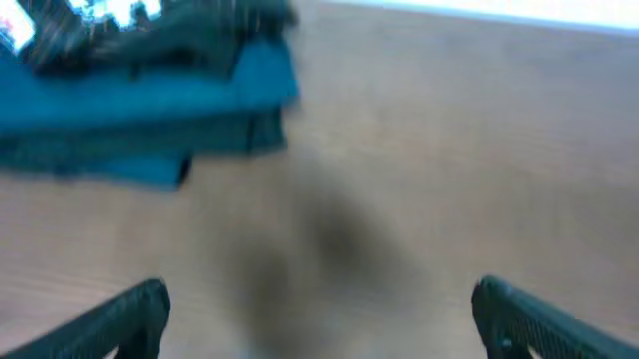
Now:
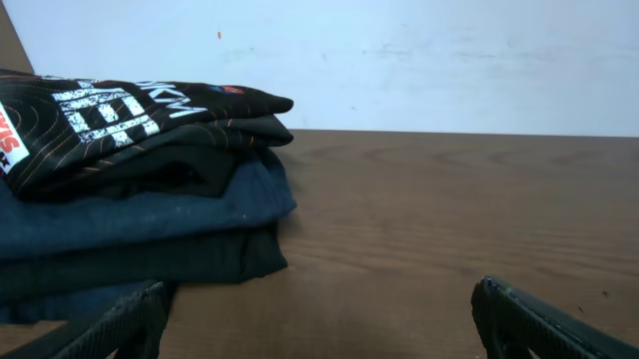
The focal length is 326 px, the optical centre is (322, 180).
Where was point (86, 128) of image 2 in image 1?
[85, 3]
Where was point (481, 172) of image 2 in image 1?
[488, 61]
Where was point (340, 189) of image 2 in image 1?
[343, 70]
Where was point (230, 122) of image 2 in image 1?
[234, 2]
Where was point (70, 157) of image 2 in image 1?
[76, 36]
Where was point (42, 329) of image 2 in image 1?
[83, 186]
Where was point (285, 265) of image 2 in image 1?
[286, 145]
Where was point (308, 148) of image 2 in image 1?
[313, 15]
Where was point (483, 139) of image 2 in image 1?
[502, 20]
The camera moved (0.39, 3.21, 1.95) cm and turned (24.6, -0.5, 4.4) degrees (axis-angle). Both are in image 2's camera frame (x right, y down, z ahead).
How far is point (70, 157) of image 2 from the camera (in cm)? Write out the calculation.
In image 1: (76, 36)
Lens distortion: small
Without the rotation = (76, 36) rotated by (-24.6, 0.5, -4.4) degrees = (94, 202)
Disparity in y = 202 - 157 = 45 px
Pixels from centre = 202 - 180 = 22 px
Depth = (focal length * move down - pixels from centre * move ahead) / disparity = (326 * 3.21 - 22 * 1.95) / 45 = (1046.46 - 42.9) / 45 = 1003.56 / 45 = 22.3 cm
